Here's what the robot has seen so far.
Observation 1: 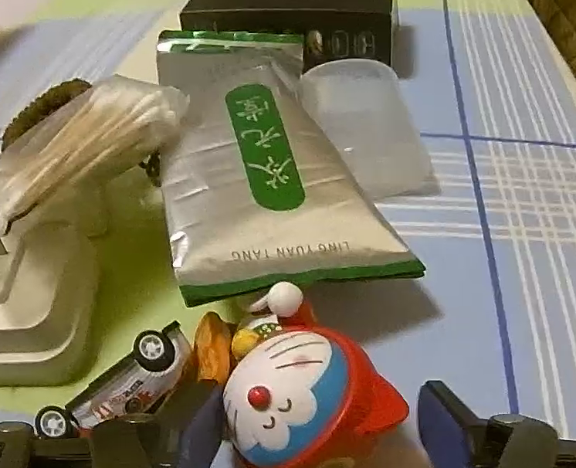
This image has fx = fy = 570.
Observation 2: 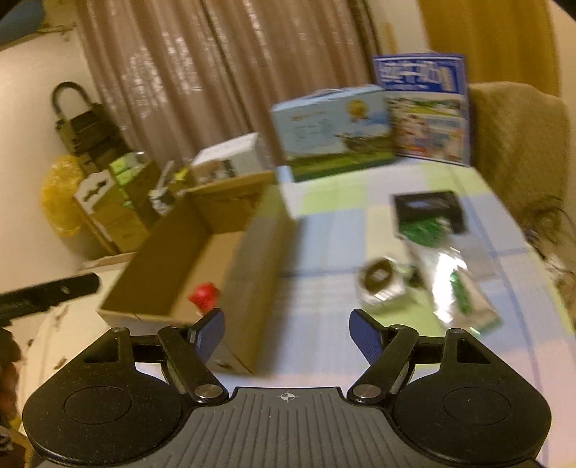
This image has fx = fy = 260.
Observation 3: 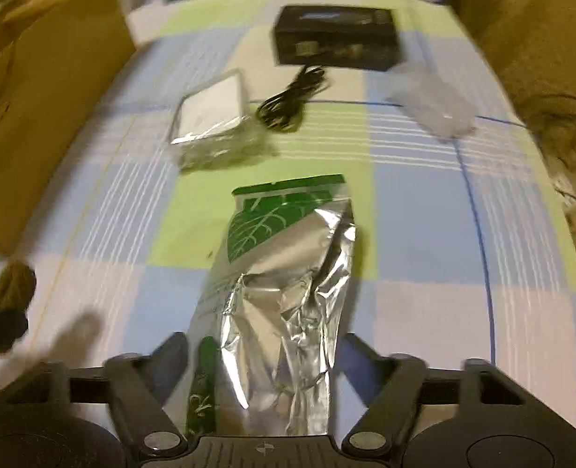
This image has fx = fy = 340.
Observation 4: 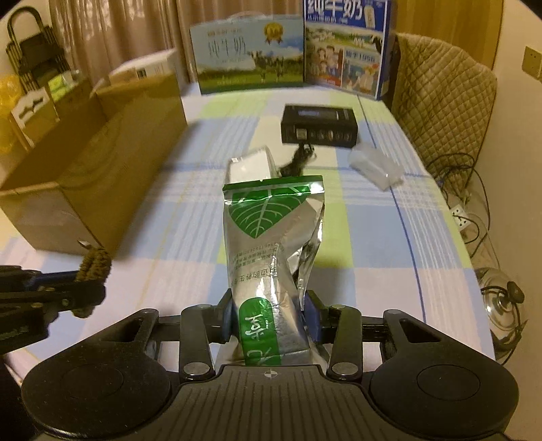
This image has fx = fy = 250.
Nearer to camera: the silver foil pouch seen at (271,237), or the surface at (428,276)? The silver foil pouch seen at (271,237).
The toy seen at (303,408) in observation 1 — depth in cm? About 12.3 centimetres.
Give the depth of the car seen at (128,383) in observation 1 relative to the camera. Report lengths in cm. About 16.6 centimetres.
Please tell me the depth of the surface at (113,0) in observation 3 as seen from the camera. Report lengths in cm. About 32.7 centimetres.
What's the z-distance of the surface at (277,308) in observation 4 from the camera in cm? About 11.3 centimetres.
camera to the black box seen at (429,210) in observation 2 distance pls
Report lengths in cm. About 40.1 centimetres.
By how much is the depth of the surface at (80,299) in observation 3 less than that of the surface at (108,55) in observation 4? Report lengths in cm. 91.1 centimetres.
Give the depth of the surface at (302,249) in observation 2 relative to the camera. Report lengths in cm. About 49.4 centimetres.
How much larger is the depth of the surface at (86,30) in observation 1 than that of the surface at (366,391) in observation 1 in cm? About 29.6 centimetres.
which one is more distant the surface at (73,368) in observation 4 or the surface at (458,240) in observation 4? The surface at (458,240) in observation 4.
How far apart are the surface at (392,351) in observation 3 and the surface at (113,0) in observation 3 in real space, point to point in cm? About 47.6 centimetres.
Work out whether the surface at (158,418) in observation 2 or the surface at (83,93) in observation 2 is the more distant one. The surface at (83,93) in observation 2.
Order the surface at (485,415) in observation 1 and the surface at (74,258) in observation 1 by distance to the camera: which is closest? The surface at (485,415) in observation 1.
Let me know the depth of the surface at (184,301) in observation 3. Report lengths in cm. About 20.9 centimetres.
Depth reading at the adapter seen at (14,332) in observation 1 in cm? About 18.3 centimetres.
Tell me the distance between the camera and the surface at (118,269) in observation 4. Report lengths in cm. About 27.0 centimetres.
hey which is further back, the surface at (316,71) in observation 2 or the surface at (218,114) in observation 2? The surface at (218,114) in observation 2.
